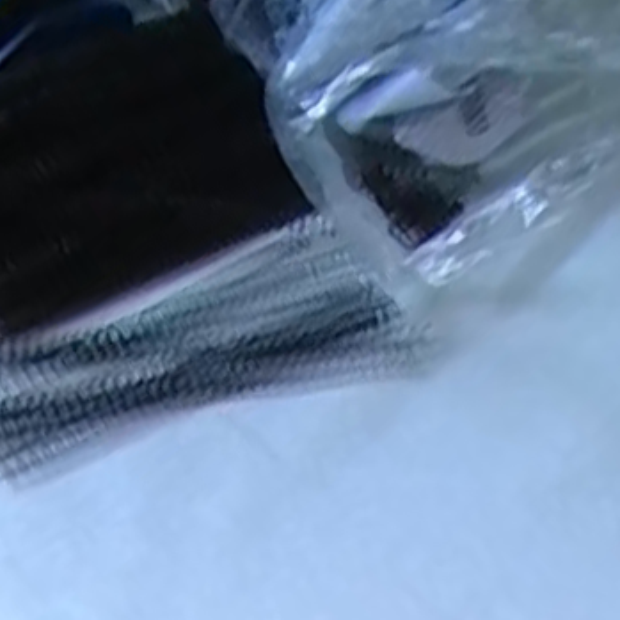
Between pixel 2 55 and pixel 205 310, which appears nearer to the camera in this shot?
pixel 205 310

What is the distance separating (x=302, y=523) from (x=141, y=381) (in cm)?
10.8

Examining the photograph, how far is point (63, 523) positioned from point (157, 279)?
15.1 cm

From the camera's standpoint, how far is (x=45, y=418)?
20.54 inches

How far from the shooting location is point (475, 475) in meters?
0.507

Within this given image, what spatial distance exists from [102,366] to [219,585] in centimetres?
13.3

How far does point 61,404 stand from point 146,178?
129 mm

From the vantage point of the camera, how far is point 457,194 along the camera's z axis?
0.655m

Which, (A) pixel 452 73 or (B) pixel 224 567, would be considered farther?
(A) pixel 452 73

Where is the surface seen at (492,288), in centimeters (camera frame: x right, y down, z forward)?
(9.7, -1.1, 58.9)

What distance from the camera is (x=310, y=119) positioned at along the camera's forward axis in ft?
1.589

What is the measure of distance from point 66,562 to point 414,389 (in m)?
0.183

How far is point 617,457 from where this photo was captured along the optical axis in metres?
0.520

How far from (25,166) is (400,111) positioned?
198mm

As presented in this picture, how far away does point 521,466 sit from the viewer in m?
0.512

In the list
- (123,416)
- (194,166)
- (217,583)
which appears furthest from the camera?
(194,166)

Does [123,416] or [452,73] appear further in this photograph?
[452,73]

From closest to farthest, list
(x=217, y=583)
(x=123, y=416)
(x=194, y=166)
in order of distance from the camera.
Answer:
(x=217, y=583)
(x=123, y=416)
(x=194, y=166)

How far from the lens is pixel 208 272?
1.940ft

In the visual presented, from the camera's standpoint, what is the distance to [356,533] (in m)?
0.484

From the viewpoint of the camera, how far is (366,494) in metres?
0.499

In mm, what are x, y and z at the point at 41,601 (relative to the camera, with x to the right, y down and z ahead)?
(-107, 117, 453)

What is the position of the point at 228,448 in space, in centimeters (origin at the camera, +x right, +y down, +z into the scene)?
(-3.7, 6.4, 51.6)
